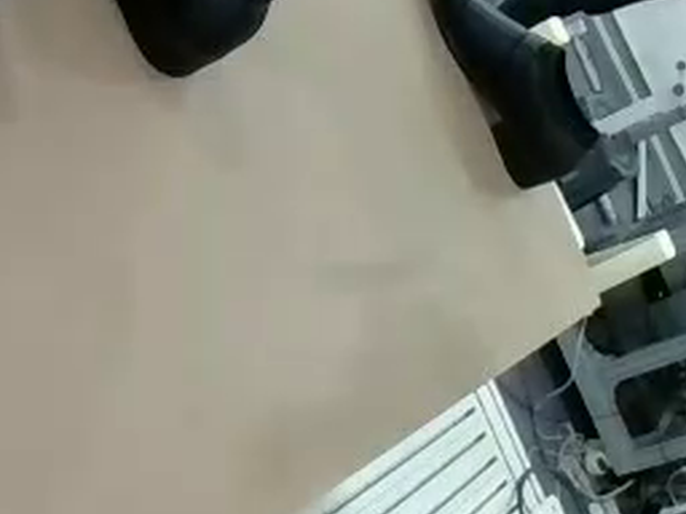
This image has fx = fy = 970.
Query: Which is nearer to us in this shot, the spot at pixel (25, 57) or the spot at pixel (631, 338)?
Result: The spot at pixel (25, 57), I think.
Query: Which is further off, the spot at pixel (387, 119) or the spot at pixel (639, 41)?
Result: Looks like the spot at pixel (639, 41).
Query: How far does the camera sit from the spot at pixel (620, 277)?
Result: Maybe 1.49 meters.
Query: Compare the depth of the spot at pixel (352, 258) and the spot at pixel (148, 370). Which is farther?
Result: The spot at pixel (352, 258) is deeper.
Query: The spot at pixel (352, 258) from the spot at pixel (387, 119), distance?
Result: Around 0.17 meters, point to point.
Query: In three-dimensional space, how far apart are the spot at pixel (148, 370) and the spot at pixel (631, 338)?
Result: 2.42 meters or so.
